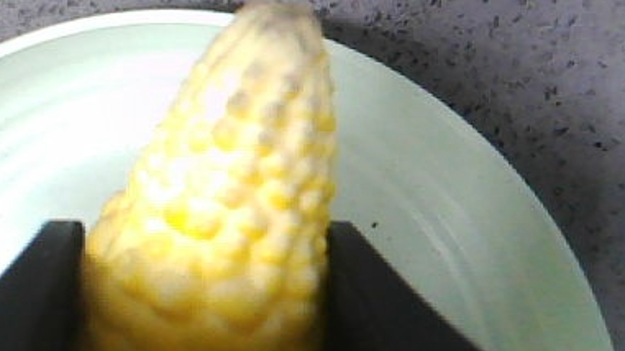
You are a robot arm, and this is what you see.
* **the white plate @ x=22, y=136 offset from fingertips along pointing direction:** 3 in
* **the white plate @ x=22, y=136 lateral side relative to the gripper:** left
